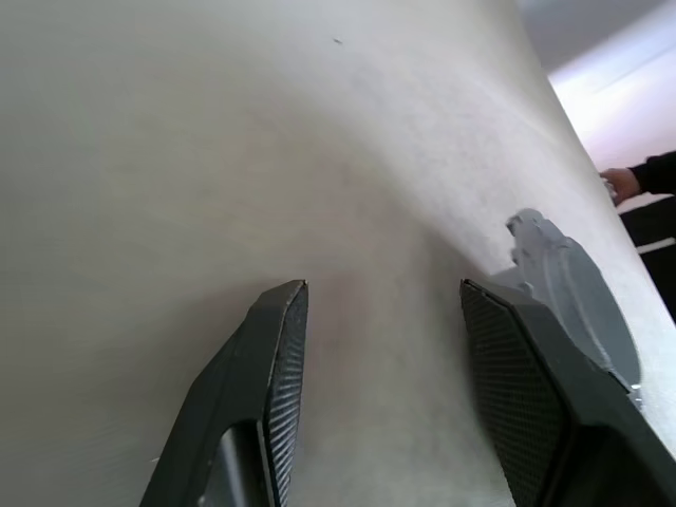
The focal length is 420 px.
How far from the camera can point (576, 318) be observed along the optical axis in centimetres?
12.0

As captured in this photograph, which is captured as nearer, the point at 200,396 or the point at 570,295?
the point at 200,396

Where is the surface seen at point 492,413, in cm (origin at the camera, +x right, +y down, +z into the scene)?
(3.0, 3.1, 8.2)

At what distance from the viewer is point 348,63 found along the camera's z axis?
0.17 m

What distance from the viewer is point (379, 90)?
0.571ft

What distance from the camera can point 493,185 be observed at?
0.21 meters

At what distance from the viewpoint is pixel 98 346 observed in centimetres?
7.1

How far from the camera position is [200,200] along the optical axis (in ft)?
0.32

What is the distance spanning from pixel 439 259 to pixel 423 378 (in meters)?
0.05

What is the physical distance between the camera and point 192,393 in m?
0.06

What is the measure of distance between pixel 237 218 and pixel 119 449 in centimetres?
5.4

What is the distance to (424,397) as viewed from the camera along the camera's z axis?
0.11 m

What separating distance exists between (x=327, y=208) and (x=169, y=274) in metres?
0.05

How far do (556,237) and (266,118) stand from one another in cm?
10.2

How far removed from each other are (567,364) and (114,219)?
3.36 inches

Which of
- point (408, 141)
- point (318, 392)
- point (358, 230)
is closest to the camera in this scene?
point (318, 392)

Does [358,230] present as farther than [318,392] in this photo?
Yes

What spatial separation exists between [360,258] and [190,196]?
4.9cm

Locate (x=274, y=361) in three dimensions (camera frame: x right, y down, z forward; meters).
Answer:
(-0.011, 0.017, 0.068)

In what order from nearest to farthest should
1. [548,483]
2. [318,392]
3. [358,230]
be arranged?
1. [548,483]
2. [318,392]
3. [358,230]

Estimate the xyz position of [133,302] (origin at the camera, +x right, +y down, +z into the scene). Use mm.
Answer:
(-38, 9, 77)

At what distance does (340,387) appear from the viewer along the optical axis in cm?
9.4

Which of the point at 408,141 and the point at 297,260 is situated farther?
the point at 408,141
